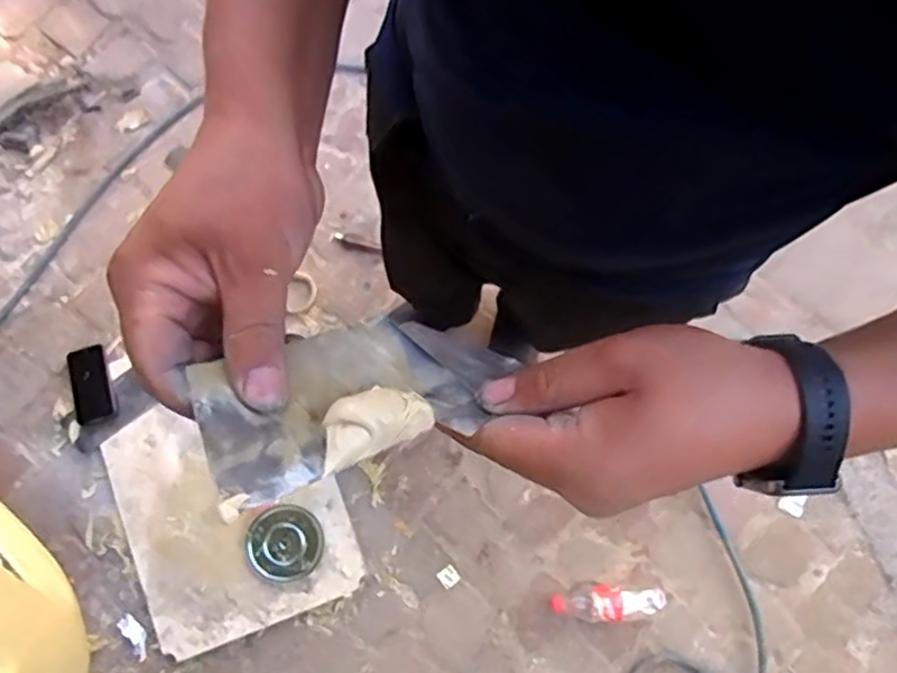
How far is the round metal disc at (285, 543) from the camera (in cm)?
132.5
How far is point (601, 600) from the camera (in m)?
1.34
